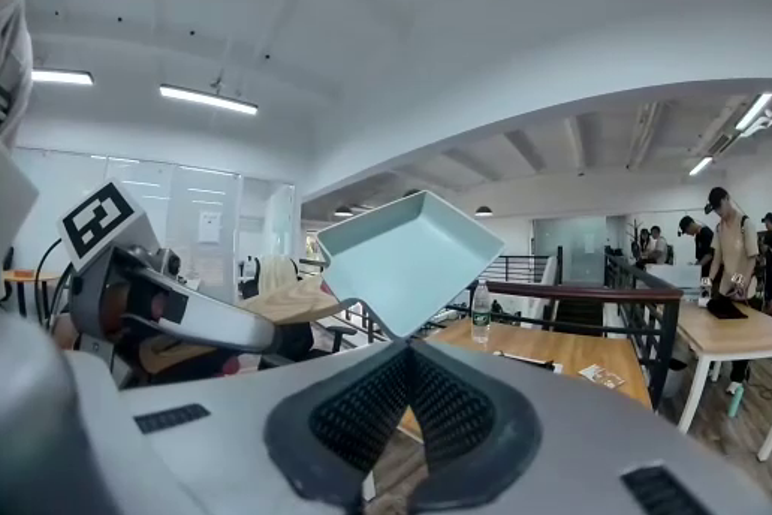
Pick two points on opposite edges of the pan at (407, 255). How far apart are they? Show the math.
Physical size ~ 15.7 cm
Edge pixels: (368, 213), (448, 302)
Apparent size = sqrt((448 - 368)**2 + (302 - 213)**2) = 120 px
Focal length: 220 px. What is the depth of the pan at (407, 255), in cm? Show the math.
Distance = focal length * physical size / apparent size = 220 * 15.7 / 120 = 28.8 cm
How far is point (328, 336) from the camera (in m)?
2.740
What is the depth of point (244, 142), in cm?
297.4
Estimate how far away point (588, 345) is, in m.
0.845
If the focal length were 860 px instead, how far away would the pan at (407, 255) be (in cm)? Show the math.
Distance = focal length * physical size / apparent size = 860 * 15.7 / 120 = 112.5 cm
